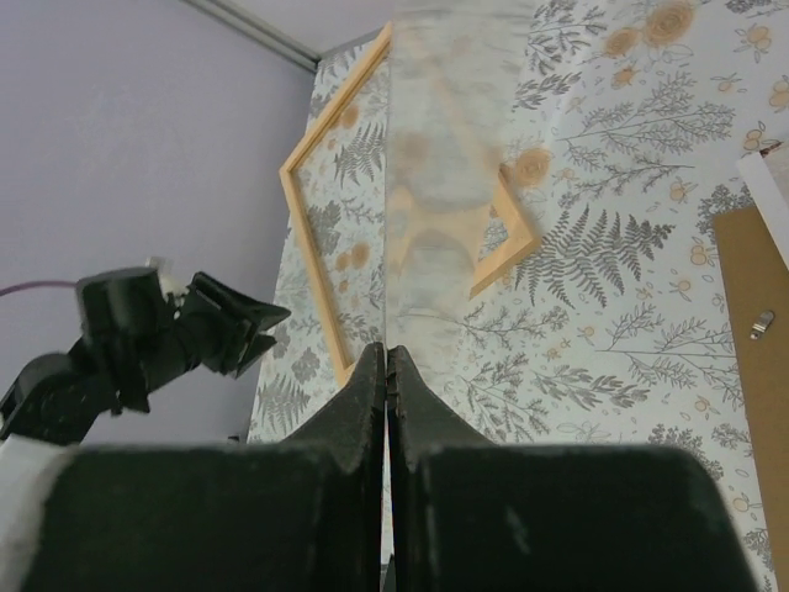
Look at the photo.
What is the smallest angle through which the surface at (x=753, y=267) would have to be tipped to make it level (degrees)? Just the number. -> 3
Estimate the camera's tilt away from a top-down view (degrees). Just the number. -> 46
